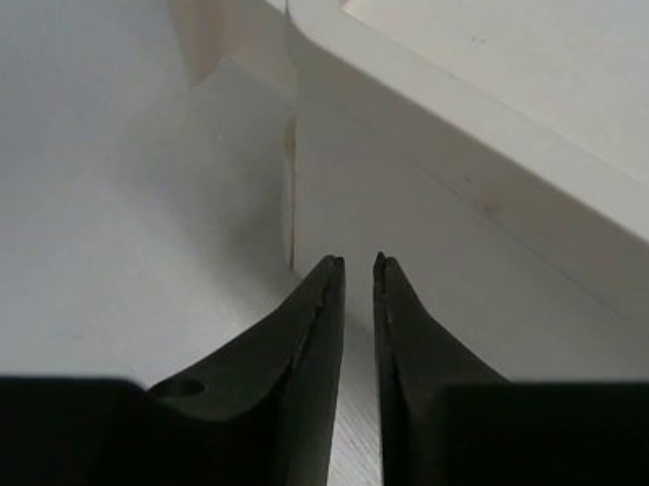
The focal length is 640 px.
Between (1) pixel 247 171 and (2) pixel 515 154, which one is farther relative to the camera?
(1) pixel 247 171

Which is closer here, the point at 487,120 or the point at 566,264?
the point at 487,120

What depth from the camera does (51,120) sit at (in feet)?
1.471

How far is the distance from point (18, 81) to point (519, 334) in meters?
0.384

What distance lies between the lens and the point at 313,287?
0.125 metres

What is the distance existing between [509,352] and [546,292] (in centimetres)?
6.9

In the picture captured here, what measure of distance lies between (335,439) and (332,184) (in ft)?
0.619

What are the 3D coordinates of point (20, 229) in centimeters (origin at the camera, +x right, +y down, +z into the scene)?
(-19.1, -0.9, 42.2)

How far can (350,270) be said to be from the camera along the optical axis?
0.331m

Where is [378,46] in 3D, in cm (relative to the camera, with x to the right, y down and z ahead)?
(1.6, -5.7, 18.2)

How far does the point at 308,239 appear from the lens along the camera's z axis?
1.127 ft

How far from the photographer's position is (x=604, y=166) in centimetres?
16.4

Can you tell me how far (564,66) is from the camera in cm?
19.7

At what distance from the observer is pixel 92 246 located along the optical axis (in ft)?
1.380

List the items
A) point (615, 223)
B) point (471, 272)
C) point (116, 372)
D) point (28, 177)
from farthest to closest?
point (28, 177)
point (116, 372)
point (471, 272)
point (615, 223)

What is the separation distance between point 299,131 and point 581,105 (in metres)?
0.103

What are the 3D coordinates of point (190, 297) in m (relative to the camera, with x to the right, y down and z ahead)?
(-0.083, 0.033, 0.413)

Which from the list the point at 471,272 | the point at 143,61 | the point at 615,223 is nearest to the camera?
the point at 615,223

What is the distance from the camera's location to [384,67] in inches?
7.06

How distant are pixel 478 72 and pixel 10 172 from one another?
0.348 metres

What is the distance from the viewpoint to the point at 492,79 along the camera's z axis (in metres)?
0.194

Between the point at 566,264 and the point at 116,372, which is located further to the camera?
the point at 116,372

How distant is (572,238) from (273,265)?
265 mm
